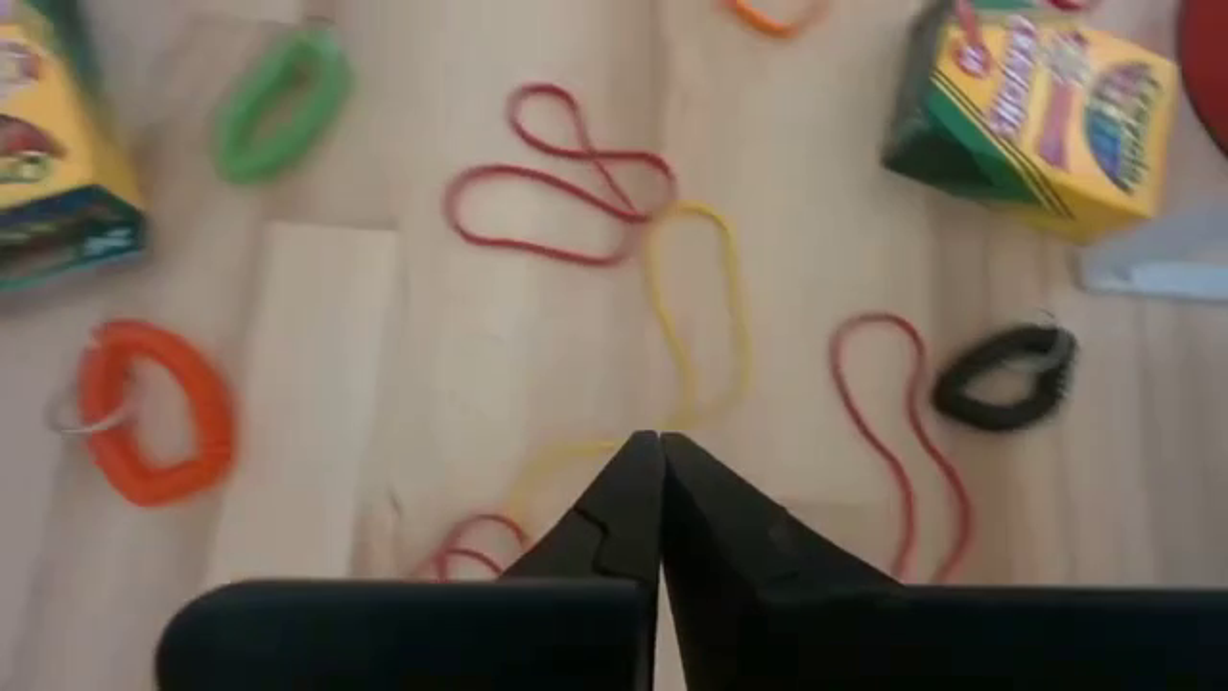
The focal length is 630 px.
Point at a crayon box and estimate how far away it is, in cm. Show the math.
Pixel: (1033, 108)
Edges: (908, 64), (1163, 165)
Size in pixels = sqrt((1163 - 908)^2 + (165 - 64)^2) = 274 px
Physical size: about 10.2 cm
Depth = focal length * physical size / size in pixels = 630 * 10.2 / 274 = 23.5 cm
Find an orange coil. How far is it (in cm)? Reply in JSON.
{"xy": [150, 486], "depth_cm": 19.1}
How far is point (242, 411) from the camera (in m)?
0.203
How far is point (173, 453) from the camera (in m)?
0.198
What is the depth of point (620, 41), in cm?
24.7
